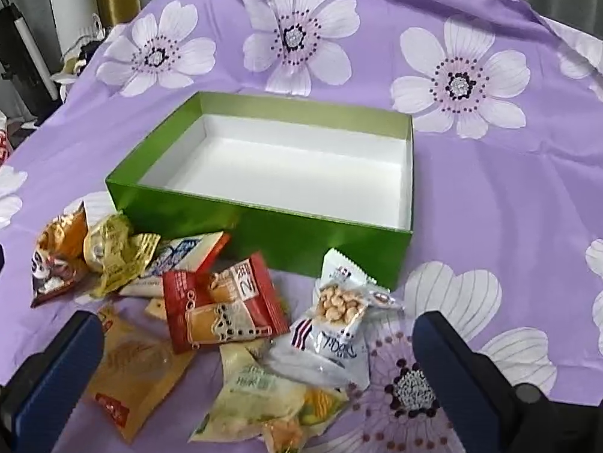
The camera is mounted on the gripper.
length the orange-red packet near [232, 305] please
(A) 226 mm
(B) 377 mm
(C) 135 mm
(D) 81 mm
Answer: D
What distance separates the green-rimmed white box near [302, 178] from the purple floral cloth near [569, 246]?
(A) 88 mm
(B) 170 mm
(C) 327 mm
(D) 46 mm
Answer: C
